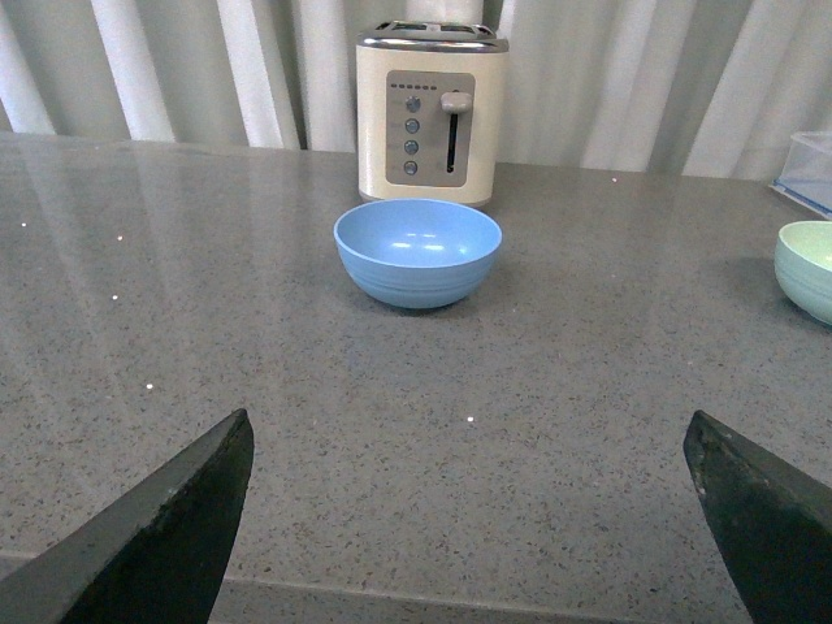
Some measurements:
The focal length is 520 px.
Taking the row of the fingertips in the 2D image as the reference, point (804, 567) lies below it.
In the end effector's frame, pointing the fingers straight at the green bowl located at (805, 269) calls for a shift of 0.302 m to the right and 0.101 m down.
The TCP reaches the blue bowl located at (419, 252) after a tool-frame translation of 0.005 m to the left, 0.124 m down and 0.386 m forward.
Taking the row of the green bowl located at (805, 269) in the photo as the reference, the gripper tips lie below it.
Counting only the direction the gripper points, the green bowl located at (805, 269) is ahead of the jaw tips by 0.296 m.
